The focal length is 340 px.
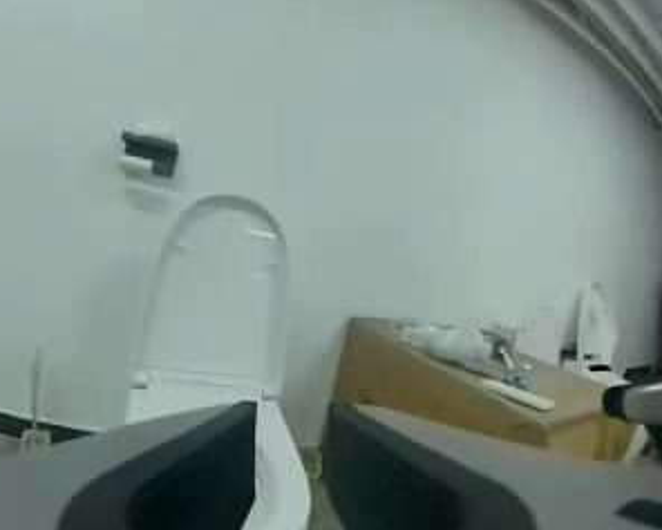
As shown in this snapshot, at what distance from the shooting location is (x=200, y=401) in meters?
0.750

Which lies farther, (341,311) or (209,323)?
(341,311)

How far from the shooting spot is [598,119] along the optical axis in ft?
6.303

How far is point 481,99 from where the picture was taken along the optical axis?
1.450 metres

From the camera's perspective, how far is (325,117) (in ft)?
3.789

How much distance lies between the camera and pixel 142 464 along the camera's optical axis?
0.068m

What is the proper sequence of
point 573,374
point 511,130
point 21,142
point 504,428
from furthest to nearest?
point 511,130 > point 573,374 > point 21,142 > point 504,428

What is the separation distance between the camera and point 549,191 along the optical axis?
170.4 cm

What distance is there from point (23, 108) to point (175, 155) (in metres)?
0.546

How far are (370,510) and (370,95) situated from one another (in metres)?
1.354

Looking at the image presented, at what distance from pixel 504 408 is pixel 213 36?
1.340m

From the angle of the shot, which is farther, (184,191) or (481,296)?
(481,296)

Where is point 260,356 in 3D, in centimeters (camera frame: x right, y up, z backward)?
(-18.9, -25.3, -89.4)

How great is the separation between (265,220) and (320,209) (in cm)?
30.7

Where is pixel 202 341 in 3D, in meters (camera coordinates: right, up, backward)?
(-0.330, -0.202, -0.829)

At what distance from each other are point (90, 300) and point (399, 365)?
96.7cm

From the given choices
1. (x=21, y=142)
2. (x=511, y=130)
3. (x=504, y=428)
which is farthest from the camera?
(x=511, y=130)

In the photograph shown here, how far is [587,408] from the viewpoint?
670mm

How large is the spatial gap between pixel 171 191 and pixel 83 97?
16.89 inches

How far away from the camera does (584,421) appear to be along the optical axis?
634 mm

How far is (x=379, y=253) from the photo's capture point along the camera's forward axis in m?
1.299

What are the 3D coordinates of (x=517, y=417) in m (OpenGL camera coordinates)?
(0.361, -0.292, -0.592)

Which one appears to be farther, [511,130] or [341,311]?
[511,130]
